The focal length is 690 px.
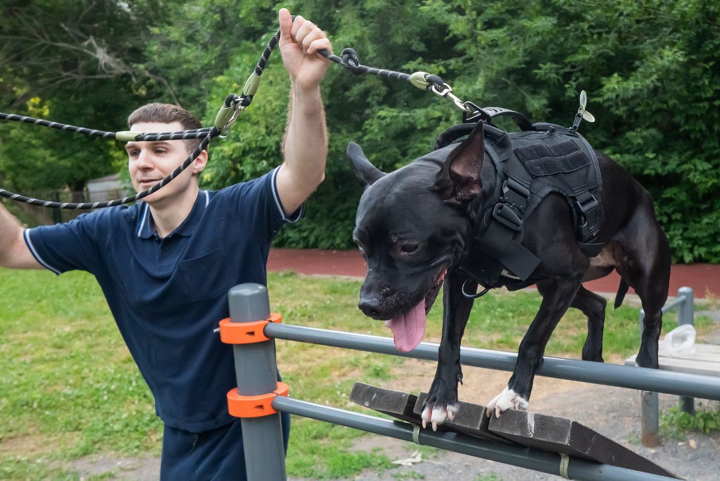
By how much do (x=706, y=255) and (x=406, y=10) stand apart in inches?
232

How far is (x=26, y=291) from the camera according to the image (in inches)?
414

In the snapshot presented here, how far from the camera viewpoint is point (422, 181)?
4.77ft

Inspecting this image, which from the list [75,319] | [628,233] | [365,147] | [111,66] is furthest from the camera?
[111,66]

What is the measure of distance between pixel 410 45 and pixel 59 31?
11.5 m

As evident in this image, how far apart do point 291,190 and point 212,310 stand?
1.54 feet

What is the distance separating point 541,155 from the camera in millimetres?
1563

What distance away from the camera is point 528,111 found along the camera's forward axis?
9589 mm

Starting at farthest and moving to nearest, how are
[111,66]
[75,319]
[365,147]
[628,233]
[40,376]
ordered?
1. [111,66]
2. [365,147]
3. [75,319]
4. [40,376]
5. [628,233]

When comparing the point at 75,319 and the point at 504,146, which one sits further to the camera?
the point at 75,319

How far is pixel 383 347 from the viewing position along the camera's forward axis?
5.52 feet

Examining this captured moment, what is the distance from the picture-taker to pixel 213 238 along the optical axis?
2.30m

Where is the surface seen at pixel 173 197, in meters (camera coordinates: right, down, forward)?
(-0.62, -0.14, 2.33)

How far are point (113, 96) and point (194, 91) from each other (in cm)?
520

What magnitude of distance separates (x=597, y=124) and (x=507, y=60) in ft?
6.11

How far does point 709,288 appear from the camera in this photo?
8922mm

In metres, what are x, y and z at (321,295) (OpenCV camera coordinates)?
(-0.51, 0.73, 9.25)

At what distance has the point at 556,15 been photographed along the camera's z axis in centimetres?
961

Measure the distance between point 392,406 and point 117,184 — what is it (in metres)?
27.8

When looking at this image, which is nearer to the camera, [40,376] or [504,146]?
[504,146]

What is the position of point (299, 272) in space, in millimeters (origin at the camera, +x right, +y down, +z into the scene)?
(-1055, 559, 11996)

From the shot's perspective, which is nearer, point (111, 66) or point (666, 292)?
point (666, 292)

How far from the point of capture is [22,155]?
52.9 ft
